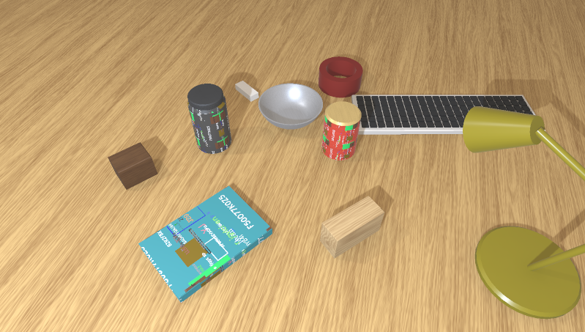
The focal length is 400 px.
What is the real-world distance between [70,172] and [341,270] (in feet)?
1.935

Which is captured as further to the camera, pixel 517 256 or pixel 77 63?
pixel 77 63

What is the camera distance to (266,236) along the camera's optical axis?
72.9cm

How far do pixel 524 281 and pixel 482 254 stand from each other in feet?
0.240

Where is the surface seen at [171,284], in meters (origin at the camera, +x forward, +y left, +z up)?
(0.653, 0.197, -0.194)

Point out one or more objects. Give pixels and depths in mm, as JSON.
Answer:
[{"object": "block", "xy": [247, 91], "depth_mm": 991}, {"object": "jar", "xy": [209, 118], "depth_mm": 788}, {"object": "can", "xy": [340, 130], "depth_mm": 790}, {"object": "book", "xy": [205, 242], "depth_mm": 706}]

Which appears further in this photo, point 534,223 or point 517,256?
point 534,223

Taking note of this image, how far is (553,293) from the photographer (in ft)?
2.126

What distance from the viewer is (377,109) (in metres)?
0.948

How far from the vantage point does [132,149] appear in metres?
0.803

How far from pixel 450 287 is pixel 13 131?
977mm

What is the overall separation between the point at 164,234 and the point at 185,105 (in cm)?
38.0

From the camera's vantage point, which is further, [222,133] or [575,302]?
[222,133]

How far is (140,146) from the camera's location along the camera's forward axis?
0.809m

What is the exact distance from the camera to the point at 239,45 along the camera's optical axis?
115.8 cm

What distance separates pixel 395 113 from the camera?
938 mm

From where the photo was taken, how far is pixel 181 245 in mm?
701

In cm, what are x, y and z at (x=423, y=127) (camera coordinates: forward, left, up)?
(91.1, -30.1, 8.9)
